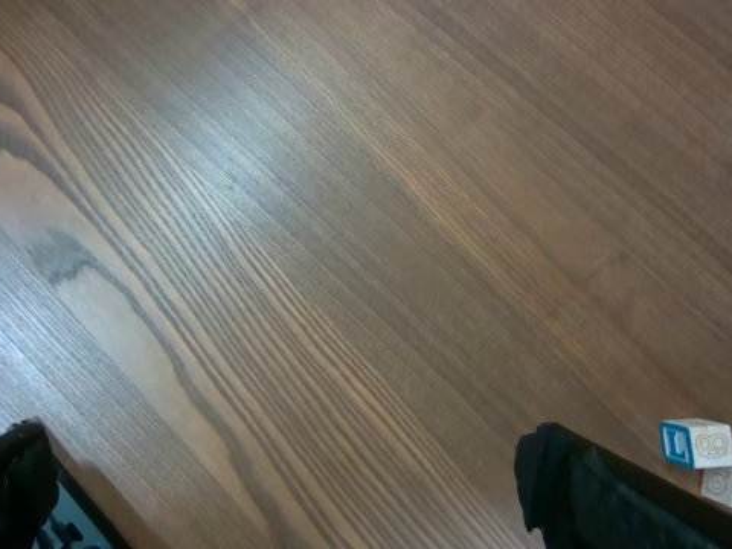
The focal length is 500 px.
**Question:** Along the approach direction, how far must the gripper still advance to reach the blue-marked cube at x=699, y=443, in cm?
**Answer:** 19.8

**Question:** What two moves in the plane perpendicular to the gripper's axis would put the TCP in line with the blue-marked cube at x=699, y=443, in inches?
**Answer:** right: 11.7, down: 7.7

